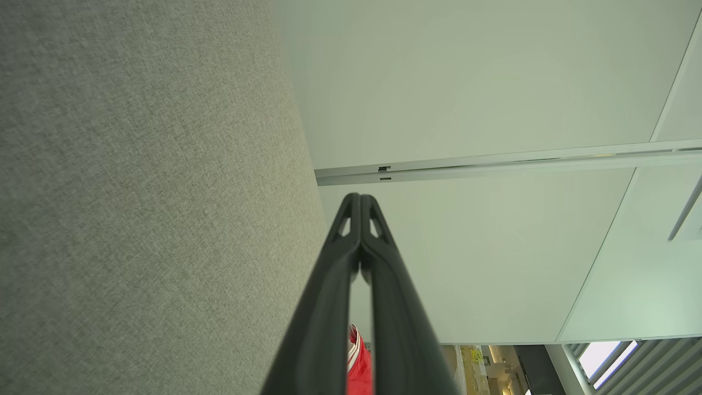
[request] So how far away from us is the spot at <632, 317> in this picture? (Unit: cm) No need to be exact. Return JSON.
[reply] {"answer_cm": 105}
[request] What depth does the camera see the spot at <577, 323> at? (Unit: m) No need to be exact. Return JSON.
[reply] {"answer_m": 1.11}
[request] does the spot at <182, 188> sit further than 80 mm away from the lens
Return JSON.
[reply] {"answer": true}
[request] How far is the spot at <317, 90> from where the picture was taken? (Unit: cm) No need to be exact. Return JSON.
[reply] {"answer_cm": 67}
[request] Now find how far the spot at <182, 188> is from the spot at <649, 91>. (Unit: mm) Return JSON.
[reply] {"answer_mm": 968}
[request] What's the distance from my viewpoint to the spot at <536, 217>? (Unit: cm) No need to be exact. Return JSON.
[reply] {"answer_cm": 84}
